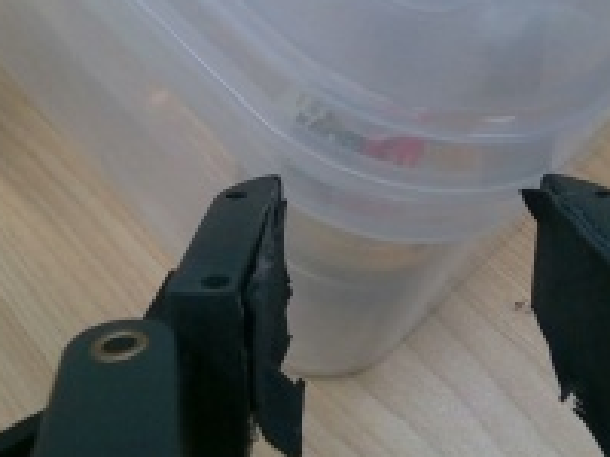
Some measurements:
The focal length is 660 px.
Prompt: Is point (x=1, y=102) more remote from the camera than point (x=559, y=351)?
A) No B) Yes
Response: B

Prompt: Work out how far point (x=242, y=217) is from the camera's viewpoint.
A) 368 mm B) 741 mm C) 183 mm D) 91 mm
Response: D

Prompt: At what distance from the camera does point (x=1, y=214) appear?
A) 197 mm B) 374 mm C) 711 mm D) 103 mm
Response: A

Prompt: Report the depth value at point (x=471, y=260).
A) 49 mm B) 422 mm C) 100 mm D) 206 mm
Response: D

